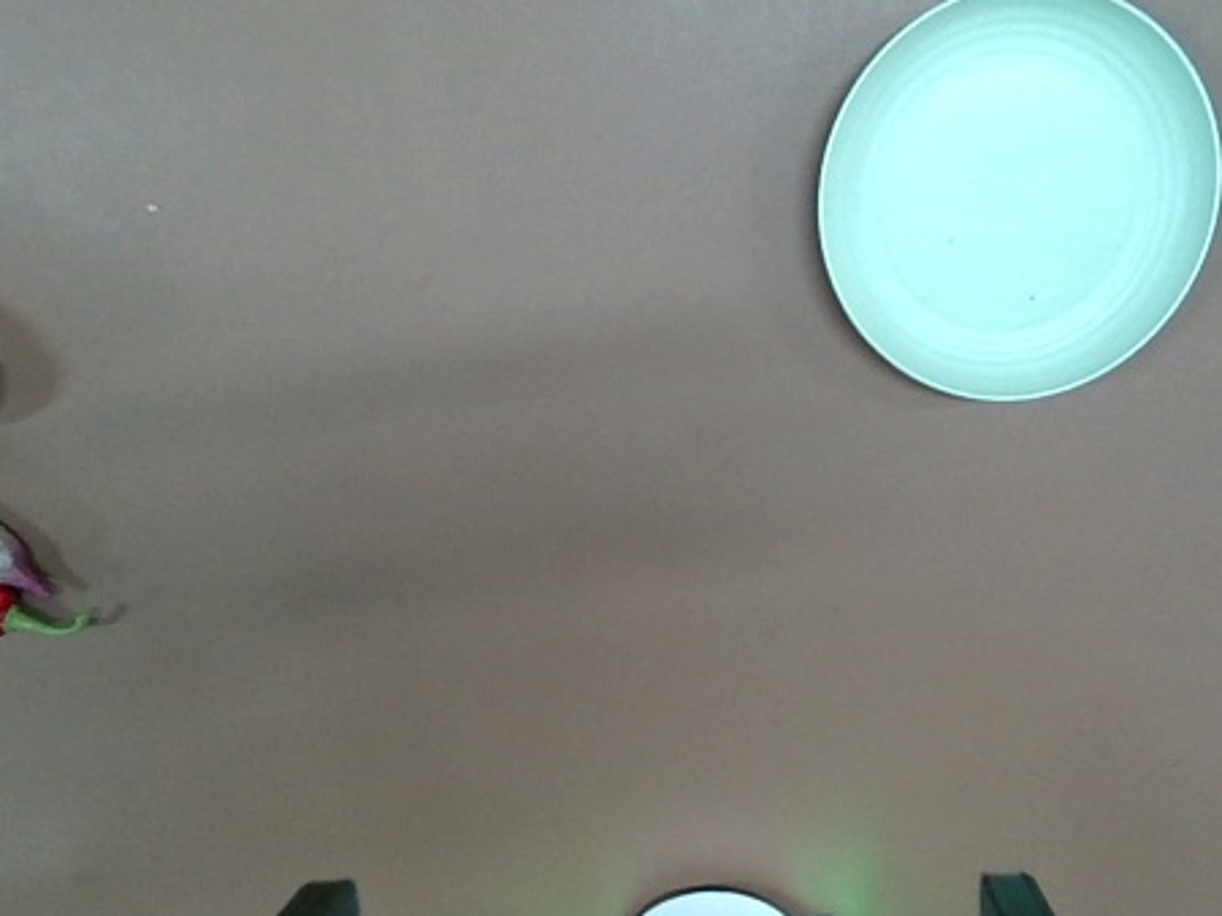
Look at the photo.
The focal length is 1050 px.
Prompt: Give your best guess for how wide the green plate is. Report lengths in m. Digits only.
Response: 0.226

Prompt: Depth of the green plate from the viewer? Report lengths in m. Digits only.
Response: 0.586

